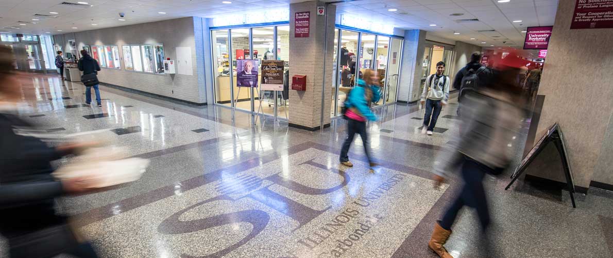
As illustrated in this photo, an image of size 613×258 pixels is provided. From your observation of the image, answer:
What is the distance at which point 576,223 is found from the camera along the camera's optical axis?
288 cm

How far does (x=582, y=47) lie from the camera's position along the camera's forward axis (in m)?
3.33

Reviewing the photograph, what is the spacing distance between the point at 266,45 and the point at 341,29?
2468mm

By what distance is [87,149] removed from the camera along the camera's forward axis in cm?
152

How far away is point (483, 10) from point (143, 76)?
10935 mm

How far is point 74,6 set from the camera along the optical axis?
7.05m

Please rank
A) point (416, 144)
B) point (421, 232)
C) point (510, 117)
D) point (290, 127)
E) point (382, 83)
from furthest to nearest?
point (382, 83), point (290, 127), point (416, 144), point (421, 232), point (510, 117)

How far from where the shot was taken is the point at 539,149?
3074 millimetres

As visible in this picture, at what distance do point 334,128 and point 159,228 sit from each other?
4.45m

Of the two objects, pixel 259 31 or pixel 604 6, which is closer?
pixel 604 6

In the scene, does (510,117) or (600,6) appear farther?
(600,6)

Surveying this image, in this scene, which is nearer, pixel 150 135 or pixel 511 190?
pixel 511 190

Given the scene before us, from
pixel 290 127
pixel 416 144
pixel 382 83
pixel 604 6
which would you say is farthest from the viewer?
pixel 382 83

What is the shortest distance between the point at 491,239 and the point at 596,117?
2401 millimetres

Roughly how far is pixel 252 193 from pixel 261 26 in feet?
17.0

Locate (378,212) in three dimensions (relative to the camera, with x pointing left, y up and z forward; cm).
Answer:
(-74, -85, 294)

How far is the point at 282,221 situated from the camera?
277 centimetres

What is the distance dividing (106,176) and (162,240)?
1.30 meters

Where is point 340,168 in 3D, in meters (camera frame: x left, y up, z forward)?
(-0.49, -0.57, 4.10)

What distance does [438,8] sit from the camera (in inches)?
227

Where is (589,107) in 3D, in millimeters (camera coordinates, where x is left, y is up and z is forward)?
(-3333, 258, 3400)

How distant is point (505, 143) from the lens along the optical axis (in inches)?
72.8

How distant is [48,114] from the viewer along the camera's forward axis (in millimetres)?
7008
